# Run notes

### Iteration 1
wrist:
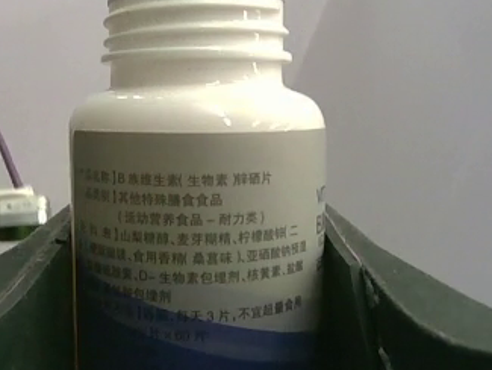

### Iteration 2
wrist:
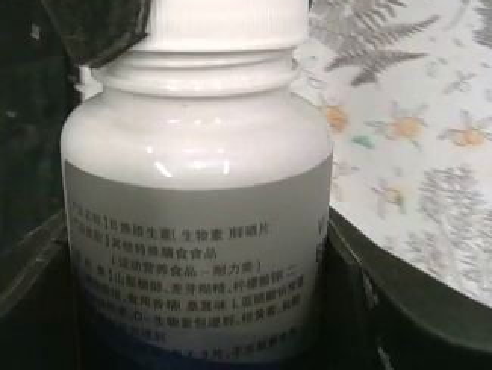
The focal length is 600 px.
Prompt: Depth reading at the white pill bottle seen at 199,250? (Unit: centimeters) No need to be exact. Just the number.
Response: 9

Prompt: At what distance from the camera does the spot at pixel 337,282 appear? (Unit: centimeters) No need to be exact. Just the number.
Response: 11

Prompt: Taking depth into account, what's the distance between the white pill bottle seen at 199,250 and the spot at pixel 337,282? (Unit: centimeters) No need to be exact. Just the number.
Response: 3

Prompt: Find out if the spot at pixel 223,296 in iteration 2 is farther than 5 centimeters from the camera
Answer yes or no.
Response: yes

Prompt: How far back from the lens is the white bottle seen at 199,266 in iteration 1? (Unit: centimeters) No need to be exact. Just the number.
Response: 10

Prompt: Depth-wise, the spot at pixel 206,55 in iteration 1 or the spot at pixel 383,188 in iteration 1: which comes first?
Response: spot at pixel 206,55 in iteration 1

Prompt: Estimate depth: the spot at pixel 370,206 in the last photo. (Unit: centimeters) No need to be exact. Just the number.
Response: 34

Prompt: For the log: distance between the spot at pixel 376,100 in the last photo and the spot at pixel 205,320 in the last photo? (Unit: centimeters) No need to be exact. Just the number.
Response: 28

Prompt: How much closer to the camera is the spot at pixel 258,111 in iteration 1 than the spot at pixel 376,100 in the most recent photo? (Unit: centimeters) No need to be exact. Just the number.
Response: 26

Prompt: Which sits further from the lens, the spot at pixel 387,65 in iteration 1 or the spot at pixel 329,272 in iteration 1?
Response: spot at pixel 387,65 in iteration 1

